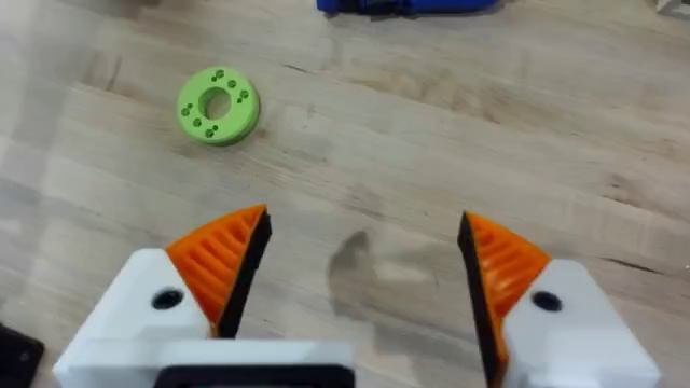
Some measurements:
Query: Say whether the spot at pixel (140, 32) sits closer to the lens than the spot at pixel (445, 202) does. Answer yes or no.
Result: No
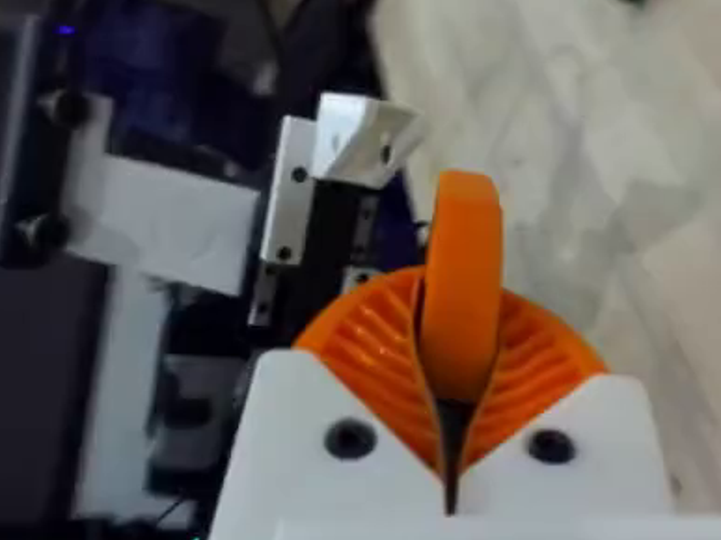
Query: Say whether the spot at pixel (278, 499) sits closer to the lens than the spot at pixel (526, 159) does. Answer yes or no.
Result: Yes
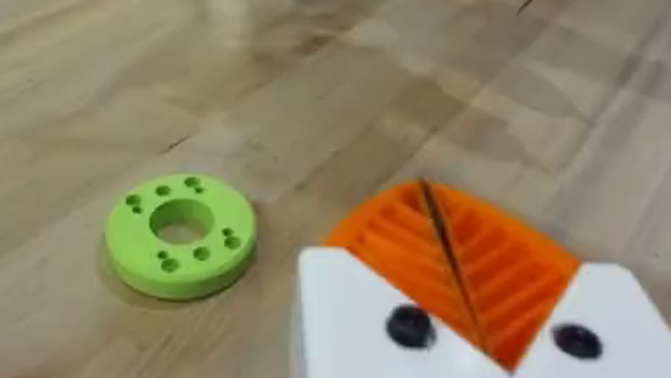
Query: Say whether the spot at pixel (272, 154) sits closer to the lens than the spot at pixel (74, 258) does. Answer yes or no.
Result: No
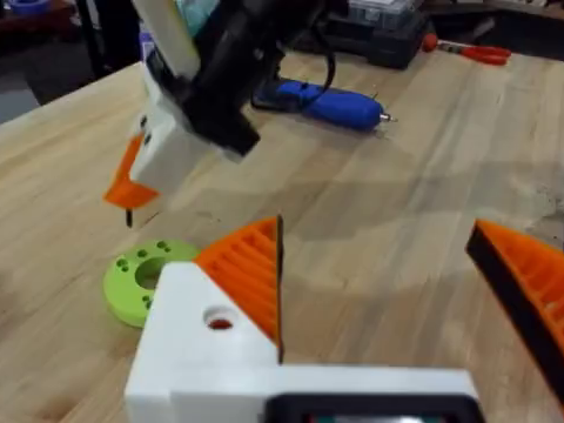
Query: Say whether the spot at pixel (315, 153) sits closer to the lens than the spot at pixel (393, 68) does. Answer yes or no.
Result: Yes
